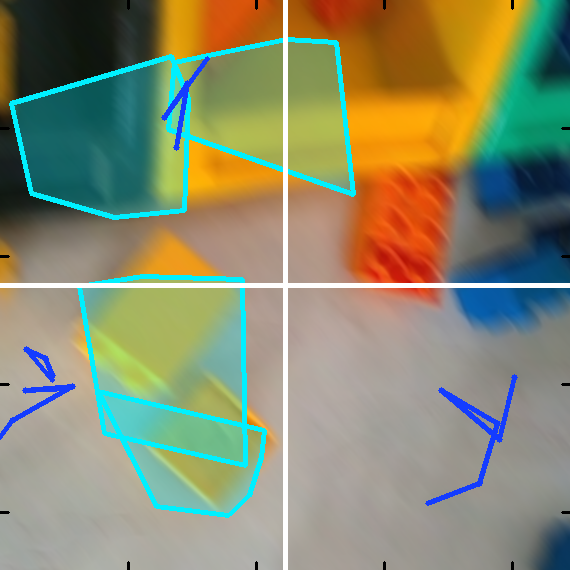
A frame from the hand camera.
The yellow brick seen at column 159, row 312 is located 11.9 centimetres from the end effector's fingertips.
